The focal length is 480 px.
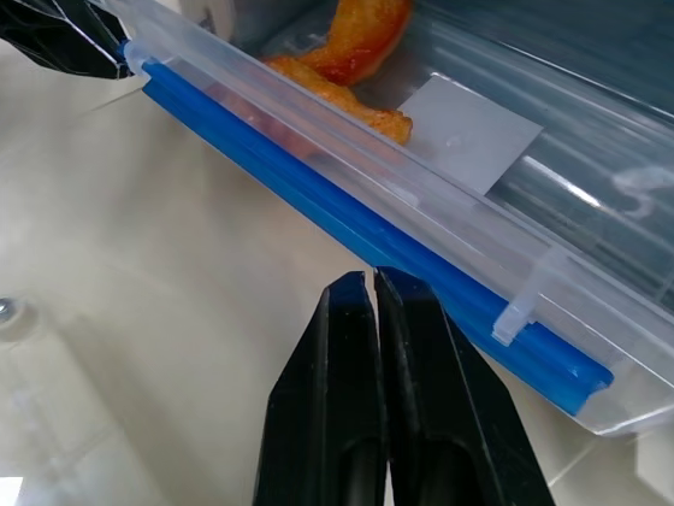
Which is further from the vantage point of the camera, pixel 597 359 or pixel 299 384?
pixel 597 359

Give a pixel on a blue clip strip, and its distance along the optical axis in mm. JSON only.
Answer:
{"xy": [367, 233], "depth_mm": 128}

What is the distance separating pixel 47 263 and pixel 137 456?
10.0 cm

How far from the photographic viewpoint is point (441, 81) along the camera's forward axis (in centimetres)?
21.2

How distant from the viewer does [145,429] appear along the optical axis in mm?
171

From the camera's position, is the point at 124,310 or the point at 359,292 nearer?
the point at 359,292

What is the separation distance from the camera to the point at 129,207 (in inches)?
9.11

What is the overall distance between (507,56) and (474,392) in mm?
200

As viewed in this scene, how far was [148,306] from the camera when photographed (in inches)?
7.89

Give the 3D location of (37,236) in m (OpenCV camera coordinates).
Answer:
(-0.139, -0.008, 0.222)

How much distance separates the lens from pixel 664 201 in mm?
178

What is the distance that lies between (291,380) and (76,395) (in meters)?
0.148

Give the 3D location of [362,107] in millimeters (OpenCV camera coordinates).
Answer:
(10, -57, 186)

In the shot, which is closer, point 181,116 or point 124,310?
point 181,116

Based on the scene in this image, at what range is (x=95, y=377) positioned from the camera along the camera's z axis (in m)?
0.182

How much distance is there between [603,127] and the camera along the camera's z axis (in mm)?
195

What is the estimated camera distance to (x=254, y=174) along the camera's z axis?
149mm

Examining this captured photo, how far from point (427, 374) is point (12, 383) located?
0.180 m
